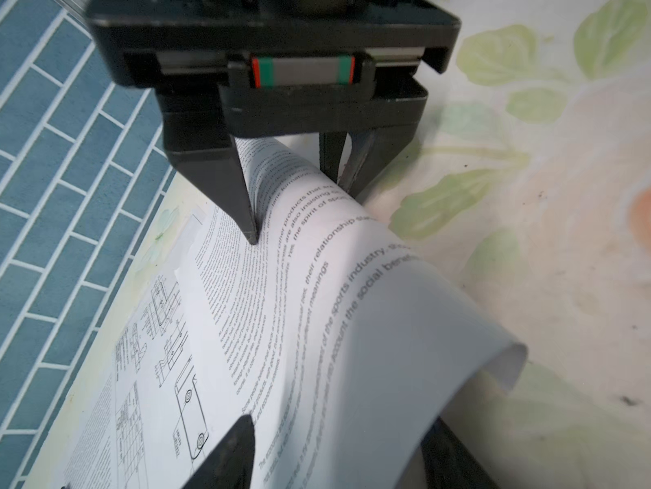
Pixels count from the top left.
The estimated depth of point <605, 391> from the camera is 6.8 centimeters.
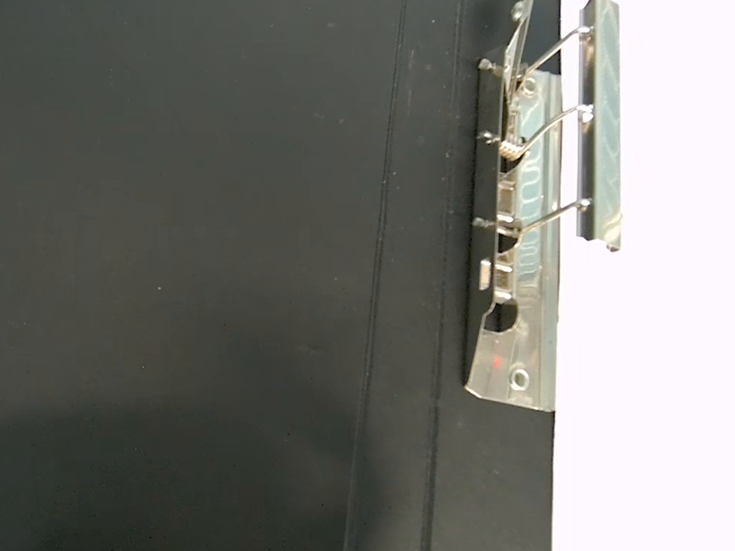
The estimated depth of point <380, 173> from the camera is 14.6 centimeters.
